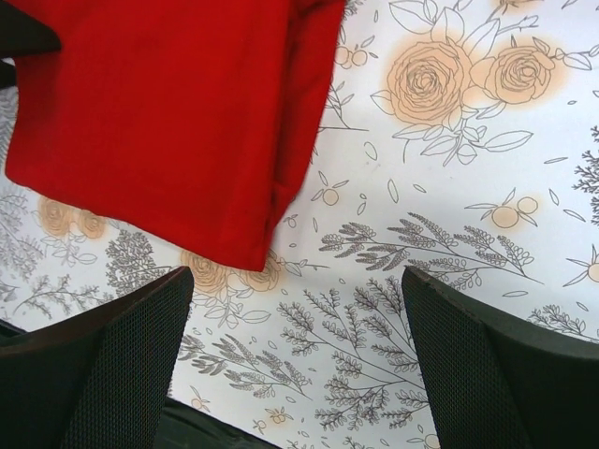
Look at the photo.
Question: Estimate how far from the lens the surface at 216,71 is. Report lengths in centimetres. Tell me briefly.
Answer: Roughly 21.2 cm from the viewpoint.

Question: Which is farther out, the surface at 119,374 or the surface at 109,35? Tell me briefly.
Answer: The surface at 109,35, by depth.

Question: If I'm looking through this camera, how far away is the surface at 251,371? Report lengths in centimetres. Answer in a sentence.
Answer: I'd say 24.1 cm.

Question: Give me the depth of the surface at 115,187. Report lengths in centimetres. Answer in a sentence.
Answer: That's 25.0 cm.

